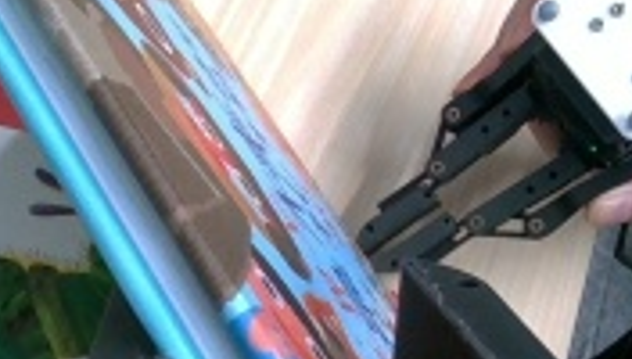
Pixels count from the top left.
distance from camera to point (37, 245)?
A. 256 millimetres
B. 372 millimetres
A
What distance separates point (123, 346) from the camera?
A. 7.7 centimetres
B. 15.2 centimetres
A
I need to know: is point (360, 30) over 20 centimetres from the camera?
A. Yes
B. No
A
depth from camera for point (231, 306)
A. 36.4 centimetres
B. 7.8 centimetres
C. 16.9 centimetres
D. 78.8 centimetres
B
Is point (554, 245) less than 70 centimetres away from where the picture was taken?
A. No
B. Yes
B
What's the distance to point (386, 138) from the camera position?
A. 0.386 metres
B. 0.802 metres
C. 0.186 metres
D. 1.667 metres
A
